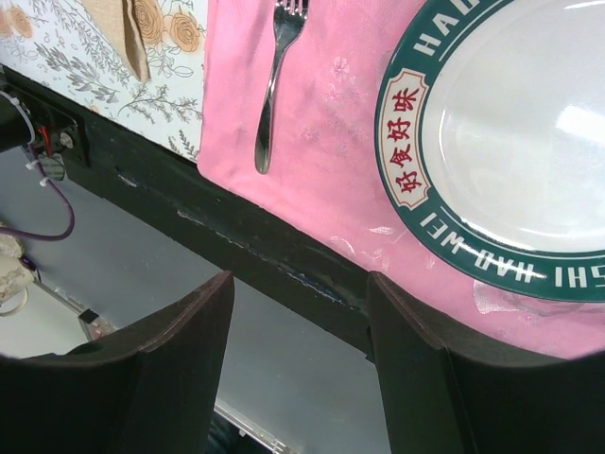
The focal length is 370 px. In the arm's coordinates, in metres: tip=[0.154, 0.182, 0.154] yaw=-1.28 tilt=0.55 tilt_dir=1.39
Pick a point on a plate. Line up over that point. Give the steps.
Plate: at (490, 125)
Going straight down, the gripper lands at: (392, 162)
Error right in the picture: about 0.048 m
Error up in the picture: about 0.028 m
Picture right, in the arm's axes = (cos(yaw), sin(yaw)) = (cos(-1.28), sin(-1.28)) = (0.287, -0.958)
Picture up, in the arm's axes = (-sin(yaw), cos(yaw)) = (0.958, 0.287)
Move = error right * picture right + error up * picture up = 0.048 * (0.287, -0.958) + 0.028 * (0.958, 0.287) = (0.041, -0.038) m
Target = tip + move = (0.154, 0.182) + (0.041, -0.038) = (0.195, 0.144) m
Distance to move = sqrt(0.041^2 + (-0.038)^2) = 0.056 m
Lined up before moving (within 0.02 m)? 0.056 >= 0.02, so no
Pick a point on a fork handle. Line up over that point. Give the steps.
Fork handle: at (266, 127)
Going straight down, the gripper lands at: (392, 162)
Error right in the picture: about -0.105 m
Error up in the picture: about -0.001 m
Picture right, in the arm's axes = (cos(yaw), sin(yaw)) = (cos(-1.28), sin(-1.28)) = (0.287, -0.958)
Picture up, in the arm's axes = (-sin(yaw), cos(yaw)) = (0.958, 0.287)
Move = error right * picture right + error up * picture up = -0.105 * (0.287, -0.958) + (-0.001) * (0.958, 0.287) = (-0.031, 0.100) m
Target = tip + move = (0.154, 0.182) + (-0.031, 0.100) = (0.123, 0.282) m
Distance to move = sqrt((-0.031)^2 + 0.100^2) = 0.105 m
Lined up before moving (within 0.02 m)? 0.105 >= 0.02, so no
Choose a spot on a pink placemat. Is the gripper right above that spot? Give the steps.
Pink placemat: at (322, 184)
Going straight down, the gripper lands at: (392, 162)
Error right in the picture: about -0.057 m
Error up in the picture: about -0.039 m
Picture right, in the arm's axes = (cos(yaw), sin(yaw)) = (cos(-1.28), sin(-1.28)) = (0.287, -0.958)
Picture up, in the arm's axes = (-sin(yaw), cos(yaw)) = (0.958, 0.287)
Move = error right * picture right + error up * picture up = -0.057 * (0.287, -0.958) + (-0.039) * (0.958, 0.287) = (-0.054, 0.043) m
Target = tip + move = (0.154, 0.182) + (-0.054, 0.043) = (0.100, 0.225) m
Distance to move = sqrt((-0.054)^2 + 0.043^2) = 0.069 m
Lined up (within 0.02 m)? 0.069 >= 0.02, so no
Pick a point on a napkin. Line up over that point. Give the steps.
Napkin: at (112, 16)
Going straight down, the gripper lands at: (392, 162)
Error right in the picture: about -0.240 m
Error up in the picture: about 0.069 m
Picture right, in the arm's axes = (cos(yaw), sin(yaw)) = (cos(-1.28), sin(-1.28)) = (0.287, -0.958)
Picture up, in the arm's axes = (-sin(yaw), cos(yaw)) = (0.958, 0.287)
Move = error right * picture right + error up * picture up = -0.240 * (0.287, -0.958) + 0.069 * (0.958, 0.287) = (-0.003, 0.250) m
Target = tip + move = (0.154, 0.182) + (-0.003, 0.250) = (0.151, 0.432) m
Distance to move = sqrt((-0.003)^2 + 0.250^2) = 0.250 m
Lined up before moving (within 0.02 m)? 0.250 >= 0.02, so no
